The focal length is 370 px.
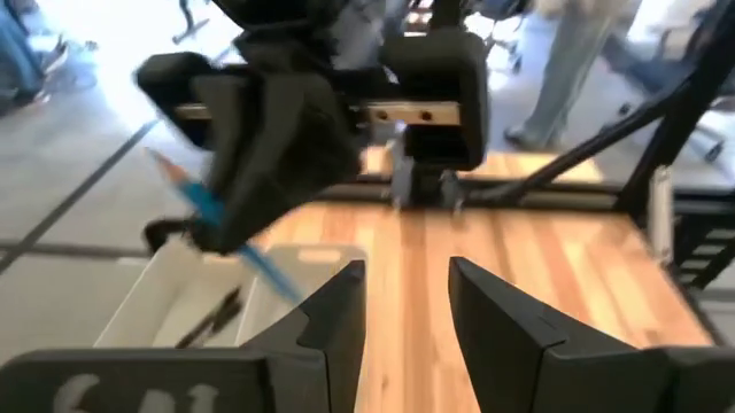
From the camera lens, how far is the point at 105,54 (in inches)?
145.33

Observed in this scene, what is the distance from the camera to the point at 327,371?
0.193 ft

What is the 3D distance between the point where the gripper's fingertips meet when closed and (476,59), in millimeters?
80

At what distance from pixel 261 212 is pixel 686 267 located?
866 millimetres

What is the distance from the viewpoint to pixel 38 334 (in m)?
1.418

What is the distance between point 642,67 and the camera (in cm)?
252.2

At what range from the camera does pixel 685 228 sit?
2.145ft

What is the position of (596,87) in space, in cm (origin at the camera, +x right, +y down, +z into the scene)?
(184.2, -100.3, 301.8)

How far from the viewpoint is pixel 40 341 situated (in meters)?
1.393

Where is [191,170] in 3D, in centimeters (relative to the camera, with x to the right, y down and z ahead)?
(-108.7, -24.1, 223.5)

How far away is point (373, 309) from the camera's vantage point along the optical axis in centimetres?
51.3

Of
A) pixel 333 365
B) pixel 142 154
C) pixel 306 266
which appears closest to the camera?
pixel 333 365

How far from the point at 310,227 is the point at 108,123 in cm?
280.7

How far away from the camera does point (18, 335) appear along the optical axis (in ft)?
4.638

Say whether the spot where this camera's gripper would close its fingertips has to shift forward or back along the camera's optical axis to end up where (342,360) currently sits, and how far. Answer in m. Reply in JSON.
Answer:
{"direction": "back", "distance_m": 0.039}

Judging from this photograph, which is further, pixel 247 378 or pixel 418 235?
pixel 418 235

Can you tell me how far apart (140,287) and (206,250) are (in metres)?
0.379

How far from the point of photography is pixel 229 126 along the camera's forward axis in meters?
0.163

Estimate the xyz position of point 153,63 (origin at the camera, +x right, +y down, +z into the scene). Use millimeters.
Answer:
(-114, -77, 193)

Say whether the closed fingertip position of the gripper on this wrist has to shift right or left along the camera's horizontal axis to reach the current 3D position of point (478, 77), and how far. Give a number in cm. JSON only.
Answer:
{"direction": "right", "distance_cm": 2.9}

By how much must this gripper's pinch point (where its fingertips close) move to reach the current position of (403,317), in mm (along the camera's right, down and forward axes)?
(34, 126, 395)

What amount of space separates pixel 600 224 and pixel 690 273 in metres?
0.257

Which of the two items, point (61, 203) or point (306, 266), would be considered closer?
point (306, 266)

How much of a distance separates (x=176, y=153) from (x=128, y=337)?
225.1 cm

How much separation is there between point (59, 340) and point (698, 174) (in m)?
3.225

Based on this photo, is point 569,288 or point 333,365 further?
point 569,288

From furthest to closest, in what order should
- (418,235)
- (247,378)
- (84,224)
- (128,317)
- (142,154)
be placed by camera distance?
1. (142,154)
2. (84,224)
3. (418,235)
4. (128,317)
5. (247,378)
